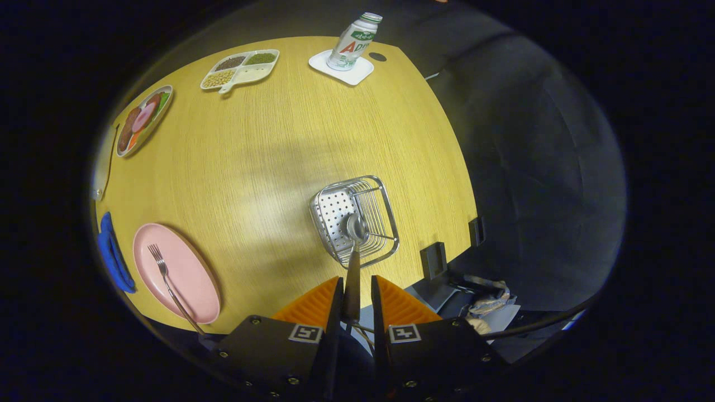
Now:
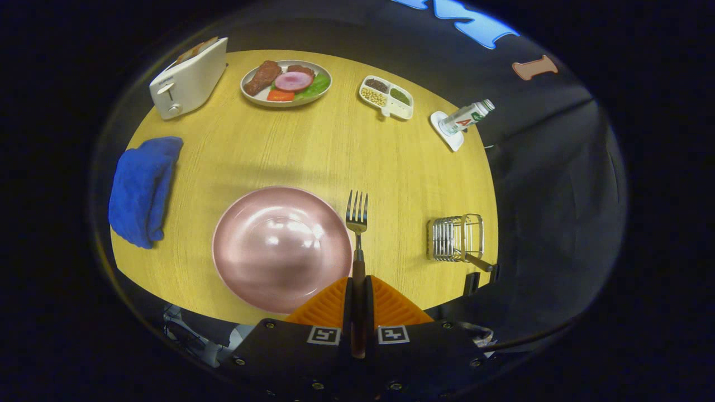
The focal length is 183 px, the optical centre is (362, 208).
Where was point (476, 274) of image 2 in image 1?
[439, 247]
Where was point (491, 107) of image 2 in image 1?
[377, 18]
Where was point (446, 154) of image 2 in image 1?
[340, 92]
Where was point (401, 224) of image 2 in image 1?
[267, 218]
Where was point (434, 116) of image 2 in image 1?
[319, 56]
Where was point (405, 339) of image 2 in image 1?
on the gripper
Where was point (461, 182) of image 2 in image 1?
[373, 122]
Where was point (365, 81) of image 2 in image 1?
[214, 68]
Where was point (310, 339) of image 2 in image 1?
on the gripper
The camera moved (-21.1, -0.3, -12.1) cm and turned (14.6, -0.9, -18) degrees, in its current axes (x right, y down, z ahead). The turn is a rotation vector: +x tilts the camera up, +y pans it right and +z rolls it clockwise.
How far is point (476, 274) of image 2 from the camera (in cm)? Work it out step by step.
In image 1: (439, 247)
Lens distortion: too large to triangulate
Depth ≈ 41.3 cm
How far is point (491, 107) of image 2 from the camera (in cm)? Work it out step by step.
In image 1: (377, 18)
Lens distortion: too large to triangulate
Depth ≈ 32.0 cm
